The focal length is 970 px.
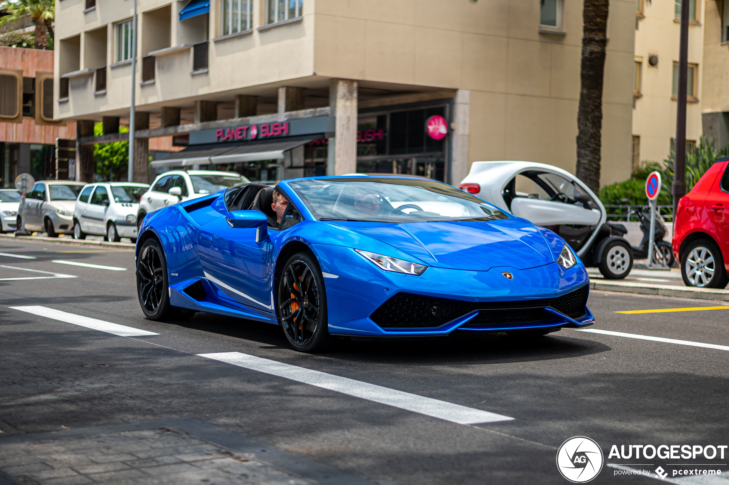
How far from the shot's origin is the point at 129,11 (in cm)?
4016

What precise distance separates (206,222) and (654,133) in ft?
129

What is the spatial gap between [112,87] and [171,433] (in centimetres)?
3902

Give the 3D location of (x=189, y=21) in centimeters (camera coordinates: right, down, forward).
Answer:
(-652, -824, 3622)

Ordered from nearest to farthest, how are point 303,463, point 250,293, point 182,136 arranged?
point 303,463 → point 250,293 → point 182,136

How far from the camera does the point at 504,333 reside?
7.19 meters

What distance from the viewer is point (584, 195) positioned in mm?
14781

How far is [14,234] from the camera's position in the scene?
3400 cm

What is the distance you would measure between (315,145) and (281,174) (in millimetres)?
1811

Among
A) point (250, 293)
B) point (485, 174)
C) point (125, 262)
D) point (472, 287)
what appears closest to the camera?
point (472, 287)

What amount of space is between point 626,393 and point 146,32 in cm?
3618

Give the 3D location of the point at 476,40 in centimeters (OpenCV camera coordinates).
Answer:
(343, -619, 2981)

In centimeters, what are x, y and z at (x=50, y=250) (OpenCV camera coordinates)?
(-730, 18, 2262)

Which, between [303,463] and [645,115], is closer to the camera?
[303,463]

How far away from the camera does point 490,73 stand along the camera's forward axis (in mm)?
29984

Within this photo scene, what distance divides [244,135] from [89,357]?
27045 millimetres

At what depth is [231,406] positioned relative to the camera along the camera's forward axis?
5.02 metres

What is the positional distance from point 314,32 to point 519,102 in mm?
7161

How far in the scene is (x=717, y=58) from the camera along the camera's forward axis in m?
31.4

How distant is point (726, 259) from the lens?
476 inches

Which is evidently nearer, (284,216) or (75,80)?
(284,216)

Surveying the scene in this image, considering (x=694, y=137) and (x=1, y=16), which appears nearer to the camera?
(x=694, y=137)

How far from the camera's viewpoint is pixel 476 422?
4.59 meters
